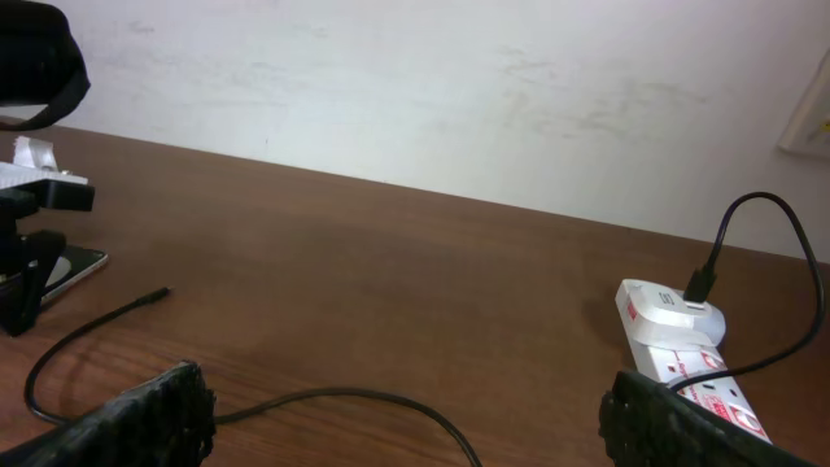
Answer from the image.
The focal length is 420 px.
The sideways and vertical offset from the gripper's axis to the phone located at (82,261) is 30.9 cm left and 11.5 cm down.
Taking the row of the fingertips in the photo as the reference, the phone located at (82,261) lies above it.
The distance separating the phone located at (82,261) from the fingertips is 42.5 cm.
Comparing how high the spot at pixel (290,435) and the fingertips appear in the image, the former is lower.
